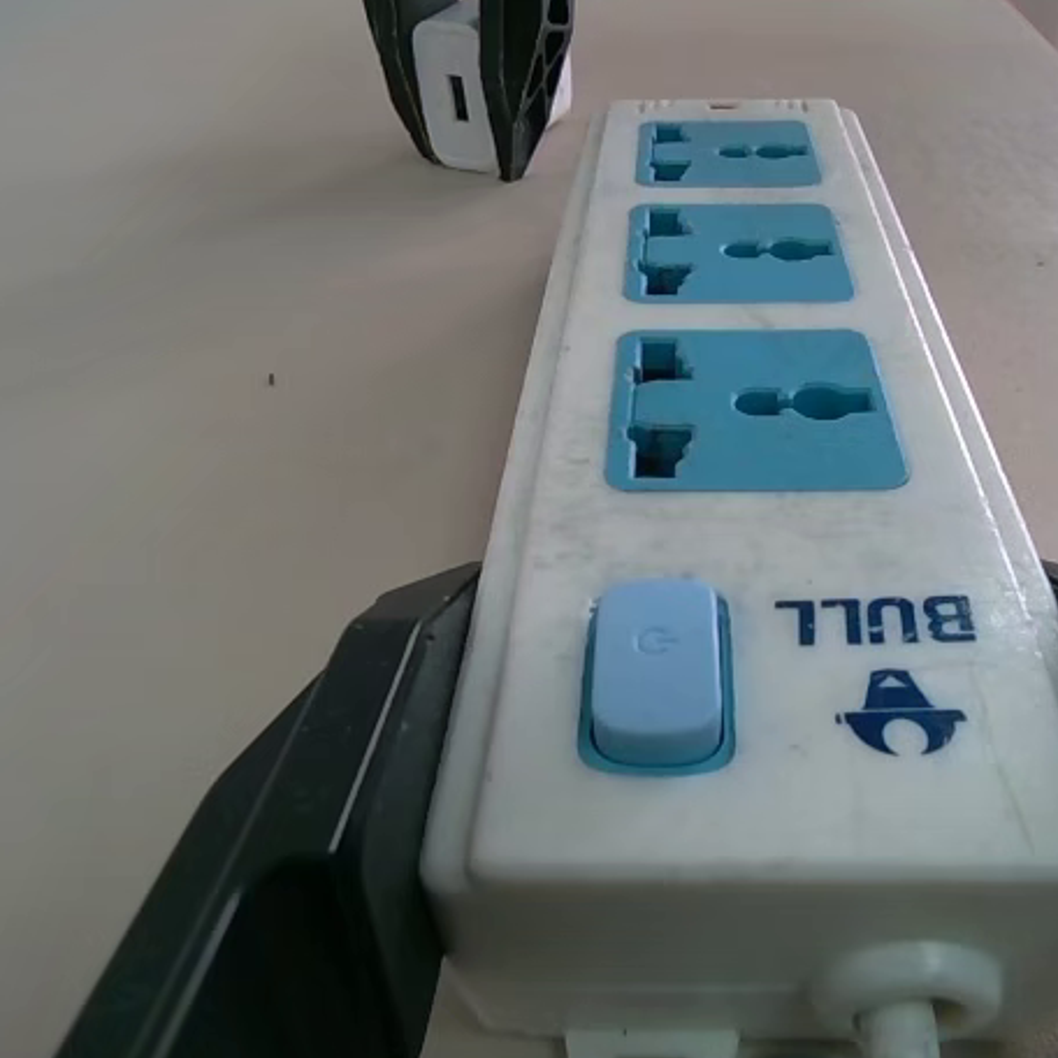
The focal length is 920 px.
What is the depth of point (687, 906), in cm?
6.7
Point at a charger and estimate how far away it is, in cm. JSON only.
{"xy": [455, 112], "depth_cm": 23.8}
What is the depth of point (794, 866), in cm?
6.6
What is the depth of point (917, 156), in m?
0.25
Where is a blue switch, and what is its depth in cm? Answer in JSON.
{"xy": [653, 669], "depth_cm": 7.5}
